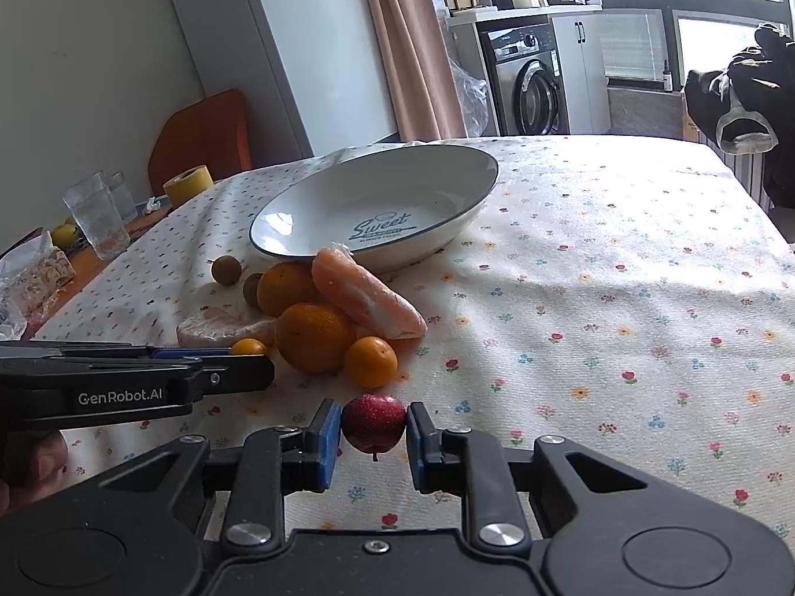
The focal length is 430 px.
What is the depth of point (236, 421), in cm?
21.7
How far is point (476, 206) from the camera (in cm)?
26.7
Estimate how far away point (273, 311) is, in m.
0.27
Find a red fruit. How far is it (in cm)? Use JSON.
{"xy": [370, 419], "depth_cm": 12.3}
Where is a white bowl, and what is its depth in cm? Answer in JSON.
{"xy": [393, 205], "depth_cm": 37.9}
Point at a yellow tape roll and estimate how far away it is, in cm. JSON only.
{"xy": [194, 181], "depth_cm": 62.0}
